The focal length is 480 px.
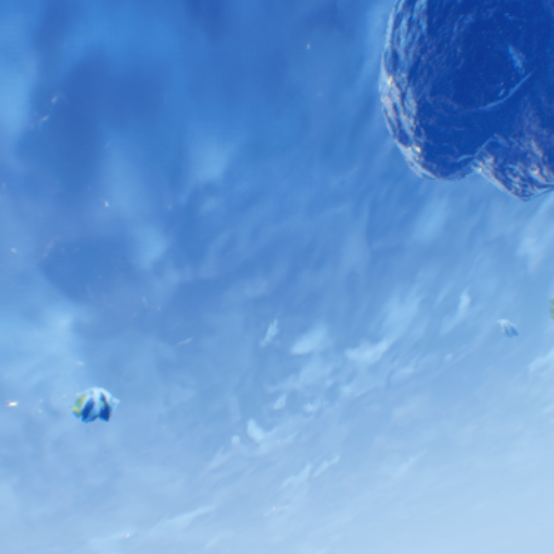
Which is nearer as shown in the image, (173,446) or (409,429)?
(173,446)

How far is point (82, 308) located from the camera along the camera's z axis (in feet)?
41.0

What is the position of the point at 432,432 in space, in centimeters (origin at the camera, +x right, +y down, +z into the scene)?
(901, 893, 2779)

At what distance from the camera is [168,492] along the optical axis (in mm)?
22560

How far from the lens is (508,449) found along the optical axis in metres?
35.5

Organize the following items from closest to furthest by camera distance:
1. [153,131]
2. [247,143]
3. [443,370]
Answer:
[153,131] → [247,143] → [443,370]

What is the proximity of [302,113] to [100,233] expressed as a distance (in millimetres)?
5329

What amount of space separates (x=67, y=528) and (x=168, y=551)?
28.5 feet

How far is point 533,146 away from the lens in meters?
6.61

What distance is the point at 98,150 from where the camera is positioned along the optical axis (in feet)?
31.0

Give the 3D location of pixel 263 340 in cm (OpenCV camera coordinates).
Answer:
(-44, 209, 1600)

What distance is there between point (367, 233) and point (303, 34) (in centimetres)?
620

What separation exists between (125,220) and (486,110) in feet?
25.6

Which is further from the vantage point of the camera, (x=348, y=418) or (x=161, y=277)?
(x=348, y=418)

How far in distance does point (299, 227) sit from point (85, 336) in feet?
21.6

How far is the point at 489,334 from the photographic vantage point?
2079 centimetres

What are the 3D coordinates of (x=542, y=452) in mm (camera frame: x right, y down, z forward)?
(21832, 14280, 39449)

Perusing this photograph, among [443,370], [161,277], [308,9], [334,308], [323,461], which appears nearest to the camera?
[308,9]

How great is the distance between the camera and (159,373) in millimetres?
15592

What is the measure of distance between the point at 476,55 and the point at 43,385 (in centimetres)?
1396

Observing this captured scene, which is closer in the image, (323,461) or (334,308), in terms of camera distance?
(334,308)

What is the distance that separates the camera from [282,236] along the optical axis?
12.7 metres

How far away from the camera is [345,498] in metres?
31.8
